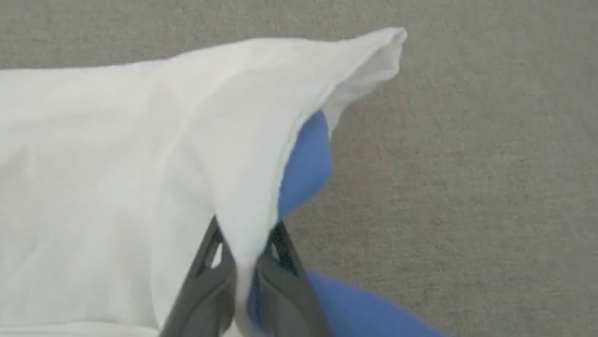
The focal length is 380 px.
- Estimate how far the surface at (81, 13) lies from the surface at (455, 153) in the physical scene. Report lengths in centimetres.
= 24.5
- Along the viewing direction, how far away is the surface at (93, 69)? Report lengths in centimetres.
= 20.1
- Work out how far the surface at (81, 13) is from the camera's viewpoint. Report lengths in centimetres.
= 23.6
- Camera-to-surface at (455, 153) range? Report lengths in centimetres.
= 22.4
